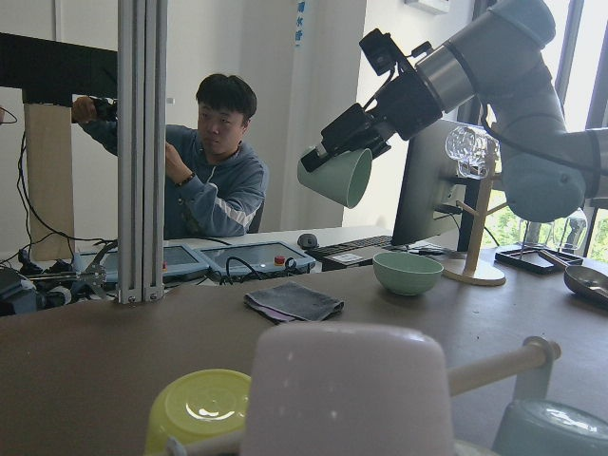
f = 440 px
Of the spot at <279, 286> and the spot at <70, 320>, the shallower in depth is the spot at <70, 320>.
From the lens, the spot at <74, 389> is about 0.465 m away.
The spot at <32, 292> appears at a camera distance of 0.680 m.
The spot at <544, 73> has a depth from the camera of 0.518 m.
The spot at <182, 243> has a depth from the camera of 1.395 m.
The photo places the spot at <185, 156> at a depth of 1.444 m.
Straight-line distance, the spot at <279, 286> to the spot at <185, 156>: 0.817 m.
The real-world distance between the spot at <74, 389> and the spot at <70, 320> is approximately 0.175 m.
